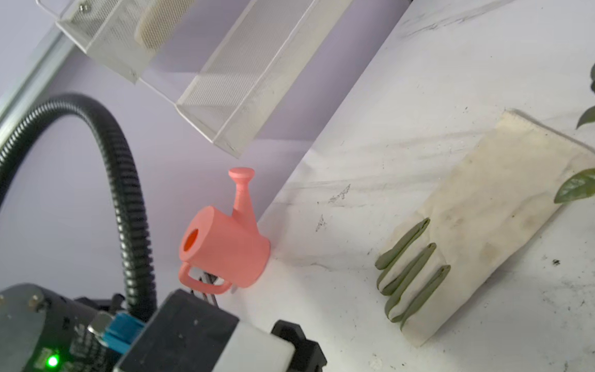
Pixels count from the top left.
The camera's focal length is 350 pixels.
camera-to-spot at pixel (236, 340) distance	11.1 cm.
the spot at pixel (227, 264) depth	59.1 cm.
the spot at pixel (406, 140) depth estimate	50.8 cm.
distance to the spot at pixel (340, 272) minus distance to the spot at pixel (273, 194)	-28.7 cm.
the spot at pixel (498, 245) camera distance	30.8 cm.
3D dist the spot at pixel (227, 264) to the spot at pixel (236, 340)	49.5 cm.
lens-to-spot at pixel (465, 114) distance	44.5 cm.
